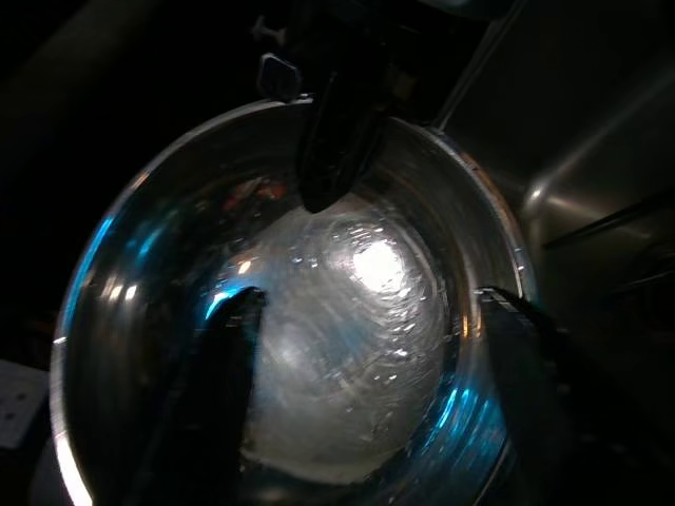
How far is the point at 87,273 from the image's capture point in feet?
0.633

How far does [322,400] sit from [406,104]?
0.139 m

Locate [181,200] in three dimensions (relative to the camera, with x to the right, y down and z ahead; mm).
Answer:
(-80, -24, 218)

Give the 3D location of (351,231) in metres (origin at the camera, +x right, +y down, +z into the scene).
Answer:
(0.005, -0.009, 0.223)

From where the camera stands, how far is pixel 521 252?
165mm

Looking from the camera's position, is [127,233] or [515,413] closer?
[515,413]

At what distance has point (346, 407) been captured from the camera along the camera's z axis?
20.5cm

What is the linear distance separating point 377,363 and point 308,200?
0.278 feet

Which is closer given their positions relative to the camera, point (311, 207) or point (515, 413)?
point (515, 413)

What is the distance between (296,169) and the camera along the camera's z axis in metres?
0.186

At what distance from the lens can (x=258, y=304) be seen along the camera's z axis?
3.99 inches

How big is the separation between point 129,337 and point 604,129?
1.655 ft

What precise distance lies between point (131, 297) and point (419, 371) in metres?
0.146

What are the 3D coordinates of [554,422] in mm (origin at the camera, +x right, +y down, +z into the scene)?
(36, 30, 73)

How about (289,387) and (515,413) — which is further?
(289,387)

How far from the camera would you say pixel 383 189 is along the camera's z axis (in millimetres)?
214

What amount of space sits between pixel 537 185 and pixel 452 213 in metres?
0.419

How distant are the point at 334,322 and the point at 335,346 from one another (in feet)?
0.039

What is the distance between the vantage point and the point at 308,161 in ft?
0.593

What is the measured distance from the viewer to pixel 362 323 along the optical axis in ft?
0.701

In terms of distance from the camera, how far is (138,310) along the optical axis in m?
0.216
